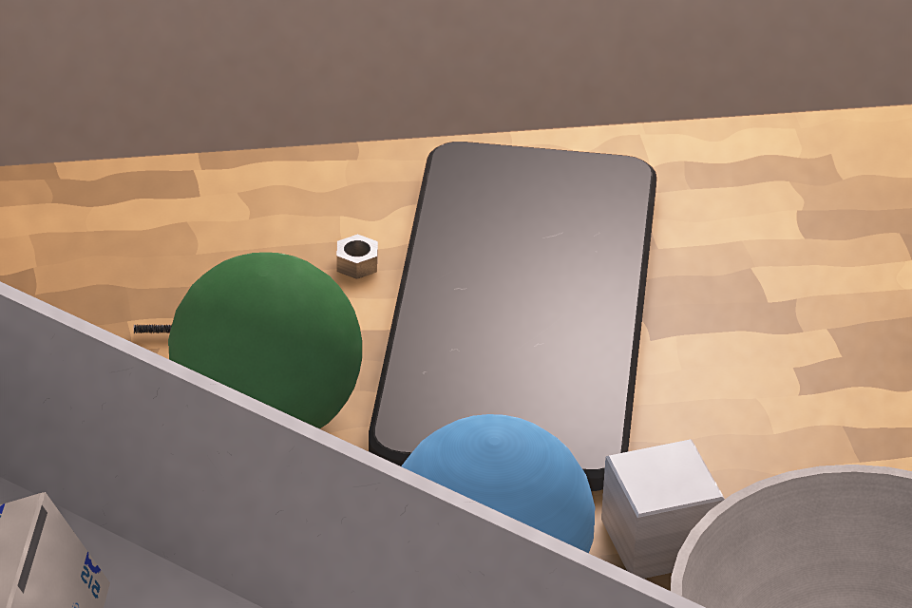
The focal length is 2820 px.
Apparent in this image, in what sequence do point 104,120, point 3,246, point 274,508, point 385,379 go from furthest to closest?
point 104,120, point 3,246, point 385,379, point 274,508

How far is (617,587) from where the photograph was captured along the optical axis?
2.267 feet

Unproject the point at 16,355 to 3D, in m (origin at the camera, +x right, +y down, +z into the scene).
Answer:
(-0.122, 0.014, 0.782)

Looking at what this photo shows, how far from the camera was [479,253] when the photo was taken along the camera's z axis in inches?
35.25

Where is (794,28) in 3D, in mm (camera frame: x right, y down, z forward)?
(155, -127, 1296)

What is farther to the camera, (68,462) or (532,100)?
(532,100)

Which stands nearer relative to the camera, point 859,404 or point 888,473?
point 888,473

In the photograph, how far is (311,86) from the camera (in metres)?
1.279

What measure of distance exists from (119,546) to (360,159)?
0.200 meters

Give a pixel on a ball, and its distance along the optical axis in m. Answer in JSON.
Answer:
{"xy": [272, 334], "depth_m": 0.798}

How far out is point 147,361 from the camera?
0.750 m

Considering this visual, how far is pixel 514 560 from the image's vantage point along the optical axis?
70.8 cm

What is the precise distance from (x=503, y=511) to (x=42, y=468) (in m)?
0.144

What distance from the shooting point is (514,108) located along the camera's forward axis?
4.273 feet

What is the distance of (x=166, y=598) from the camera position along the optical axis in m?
0.783

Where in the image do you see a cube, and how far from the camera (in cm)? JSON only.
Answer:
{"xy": [655, 503], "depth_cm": 78.2}

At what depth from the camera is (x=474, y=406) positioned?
33.03 inches

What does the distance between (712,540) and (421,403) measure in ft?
0.370

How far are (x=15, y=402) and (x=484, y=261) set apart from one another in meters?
0.170
